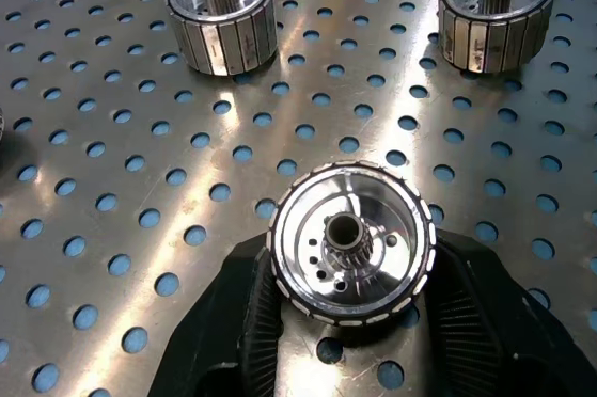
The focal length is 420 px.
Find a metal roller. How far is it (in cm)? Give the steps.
Location: (220, 4)
Edge pixels: (172, 25), (274, 11)
Apparent size = sqrt((274 - 172)^2 + (25 - 11)^2) = 103 px
Actual size ≈ 3.4 cm
Depth = focal length * actual size / apparent size = 420 * 3.4 / 103 = 13.9 cm
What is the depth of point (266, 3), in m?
0.14
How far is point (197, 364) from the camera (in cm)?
6.6
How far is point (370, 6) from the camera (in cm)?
16.9
